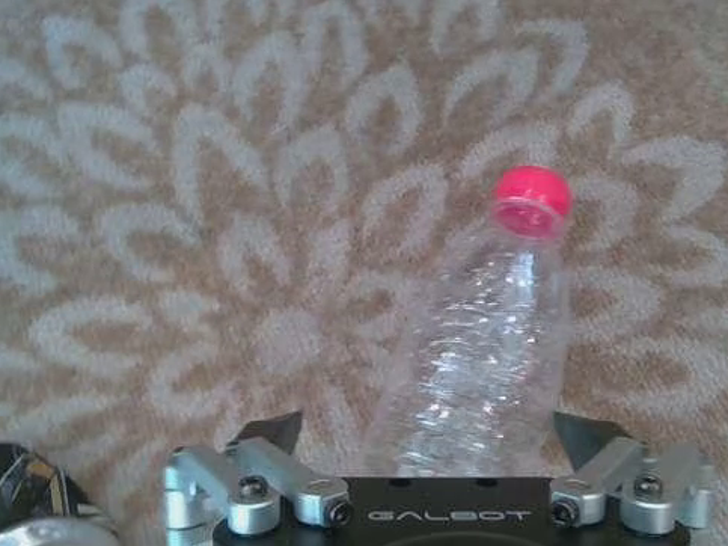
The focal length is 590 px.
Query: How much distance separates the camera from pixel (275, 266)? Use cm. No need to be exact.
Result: Pixel (275, 266) sits about 28 centimetres away.
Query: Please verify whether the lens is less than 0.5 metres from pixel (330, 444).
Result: yep
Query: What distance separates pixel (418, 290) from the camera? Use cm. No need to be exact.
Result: 27 centimetres.
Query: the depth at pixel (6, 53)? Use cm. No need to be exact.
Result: Maybe 32 centimetres.
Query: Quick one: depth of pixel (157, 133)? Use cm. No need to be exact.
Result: About 30 centimetres.
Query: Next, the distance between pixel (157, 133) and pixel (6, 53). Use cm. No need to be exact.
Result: The distance is about 10 centimetres.
